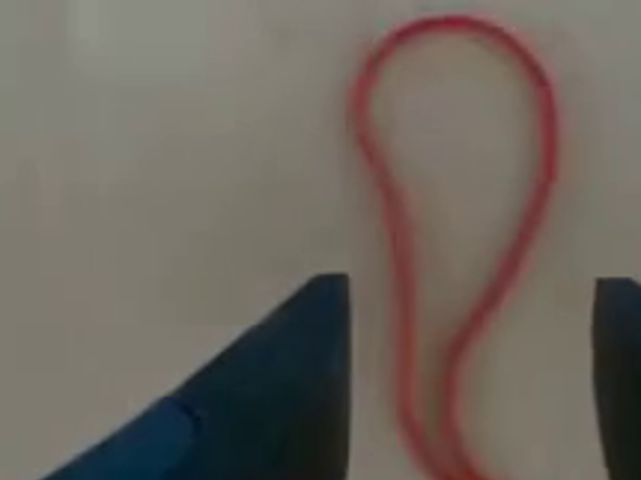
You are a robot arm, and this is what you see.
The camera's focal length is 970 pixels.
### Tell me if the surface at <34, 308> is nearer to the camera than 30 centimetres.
yep

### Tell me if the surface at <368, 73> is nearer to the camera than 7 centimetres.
nope

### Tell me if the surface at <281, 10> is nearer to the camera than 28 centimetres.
yep

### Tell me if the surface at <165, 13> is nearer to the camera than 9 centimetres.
nope

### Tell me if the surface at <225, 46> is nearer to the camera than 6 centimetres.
nope

